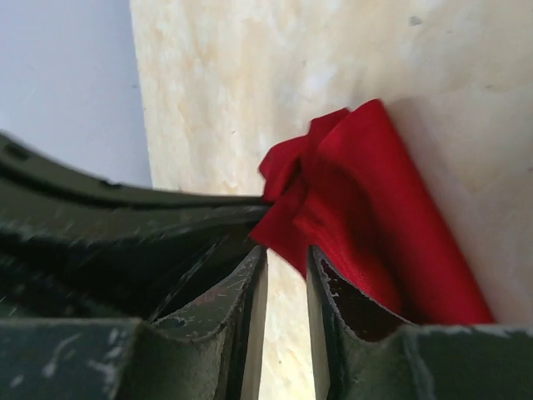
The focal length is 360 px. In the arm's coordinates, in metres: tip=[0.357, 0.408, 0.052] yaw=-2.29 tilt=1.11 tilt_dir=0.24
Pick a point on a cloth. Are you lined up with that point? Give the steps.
Cloth: at (354, 207)
Where the gripper would land if it went straight down: (287, 252)
Gap right in the picture: about 0.018 m
Gap up in the picture: about 0.021 m
Picture right, in the arm's axes = (cos(yaw), sin(yaw)) = (cos(-2.29), sin(-2.29)) = (-0.659, -0.752)
Picture up, in the arm's axes = (-sin(yaw), cos(yaw)) = (0.752, -0.659)
Move = gap right * picture right + gap up * picture up = 0.018 * (-0.659, -0.752) + 0.021 * (0.752, -0.659) = (0.004, -0.027) m
New position = tip + move = (0.357, 0.408) + (0.004, -0.027) = (0.361, 0.381) m
Length of the move = sqrt(0.004^2 + (-0.027)^2) = 0.027 m
Lined up (within 0.02 m)? 0.027 >= 0.02, so no
